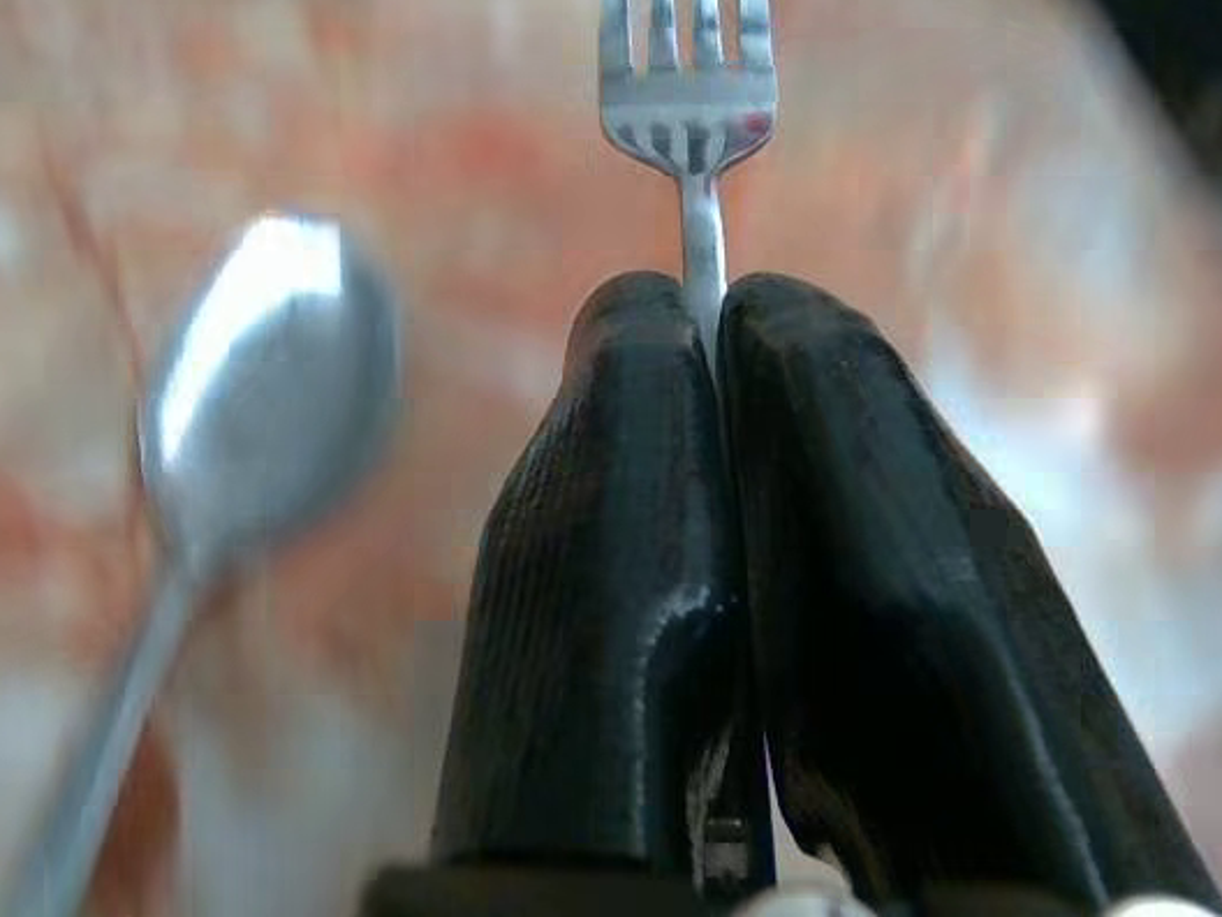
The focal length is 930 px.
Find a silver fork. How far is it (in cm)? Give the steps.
Pixel: (697, 119)
Endpoints: (600, 99), (776, 99)
Span in pixels = 776 - 600 = 176 px
Real span ≈ 2.3 cm
Distance = focal length × real span / span in pixels = 930 × 2.3 / 176 = 12.2 cm
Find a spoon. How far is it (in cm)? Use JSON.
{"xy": [271, 401], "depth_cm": 15.3}
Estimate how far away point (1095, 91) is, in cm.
25.6
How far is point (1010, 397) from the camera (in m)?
0.165
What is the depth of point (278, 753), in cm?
11.9
